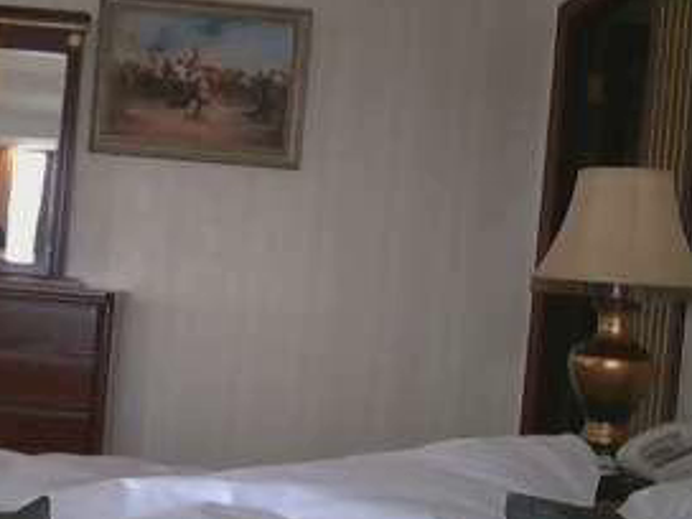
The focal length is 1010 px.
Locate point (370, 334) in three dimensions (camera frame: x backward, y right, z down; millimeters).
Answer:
(-3802, 82, 283)

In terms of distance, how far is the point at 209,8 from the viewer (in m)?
3.718

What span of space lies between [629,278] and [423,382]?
1.463 m

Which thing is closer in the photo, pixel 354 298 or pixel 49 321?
pixel 49 321

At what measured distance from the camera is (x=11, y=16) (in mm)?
3508

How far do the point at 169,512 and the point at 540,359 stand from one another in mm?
3070

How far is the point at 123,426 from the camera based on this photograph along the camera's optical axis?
11.958 ft

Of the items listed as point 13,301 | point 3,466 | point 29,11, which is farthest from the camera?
point 29,11

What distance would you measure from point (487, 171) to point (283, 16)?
0.959 m

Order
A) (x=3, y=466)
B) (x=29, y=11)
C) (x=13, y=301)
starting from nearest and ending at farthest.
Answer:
1. (x=3, y=466)
2. (x=13, y=301)
3. (x=29, y=11)

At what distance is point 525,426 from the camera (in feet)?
12.453

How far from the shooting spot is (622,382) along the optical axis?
2551 millimetres

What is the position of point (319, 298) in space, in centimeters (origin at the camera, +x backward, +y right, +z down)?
(-377.5, -10.8, 14.9)

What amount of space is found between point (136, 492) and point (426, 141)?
3128 mm

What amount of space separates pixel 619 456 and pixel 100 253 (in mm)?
2063

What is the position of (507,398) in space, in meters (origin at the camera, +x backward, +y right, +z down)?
(-3.877, 0.598, 0.525)

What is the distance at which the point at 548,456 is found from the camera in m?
1.415

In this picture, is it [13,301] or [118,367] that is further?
[118,367]

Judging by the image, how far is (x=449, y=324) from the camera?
3.850 m

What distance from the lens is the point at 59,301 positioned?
318.2 centimetres

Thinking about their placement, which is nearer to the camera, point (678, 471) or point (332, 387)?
point (678, 471)

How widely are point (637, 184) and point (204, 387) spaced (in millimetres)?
1799

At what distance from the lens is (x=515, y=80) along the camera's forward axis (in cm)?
390.5
